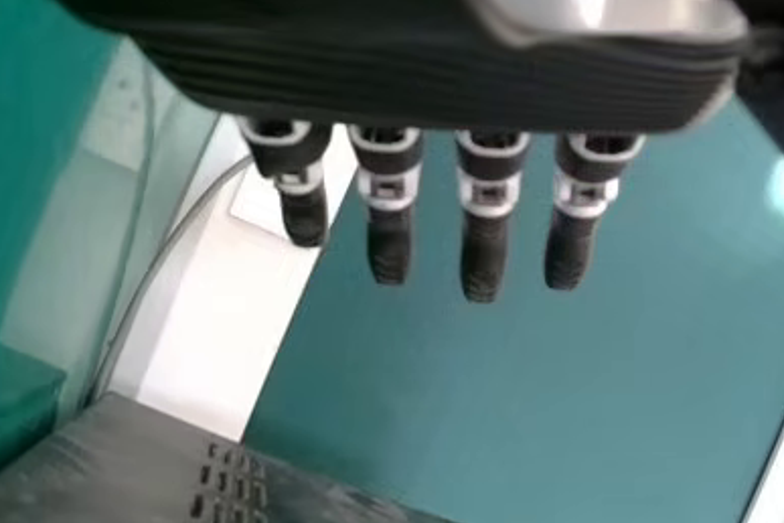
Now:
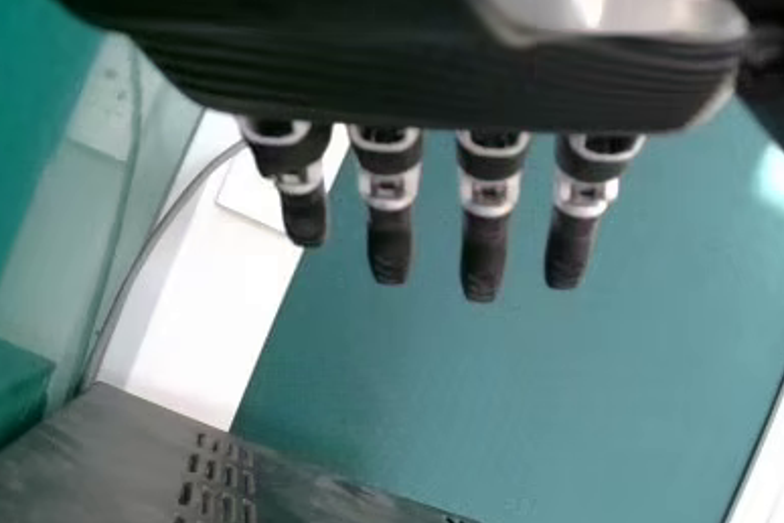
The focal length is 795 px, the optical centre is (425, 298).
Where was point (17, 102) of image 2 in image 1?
[30, 115]
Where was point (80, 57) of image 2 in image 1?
[93, 71]
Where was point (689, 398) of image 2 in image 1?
[701, 409]
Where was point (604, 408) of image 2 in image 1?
[616, 419]
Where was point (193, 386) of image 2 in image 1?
[204, 397]
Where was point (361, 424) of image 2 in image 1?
[373, 435]
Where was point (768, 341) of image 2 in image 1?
[781, 352]
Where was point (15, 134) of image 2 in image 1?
[27, 147]
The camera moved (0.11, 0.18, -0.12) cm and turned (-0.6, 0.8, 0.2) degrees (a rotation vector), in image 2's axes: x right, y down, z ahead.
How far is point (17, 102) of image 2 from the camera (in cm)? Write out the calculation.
Same point in image 1: (30, 115)
Lens distortion: too large to triangulate
Estimated depth ≈ 17.9 cm
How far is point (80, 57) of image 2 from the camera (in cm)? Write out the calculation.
Same point in image 1: (93, 71)
Lens distortion: too large to triangulate
Estimated depth ≈ 21.4 cm
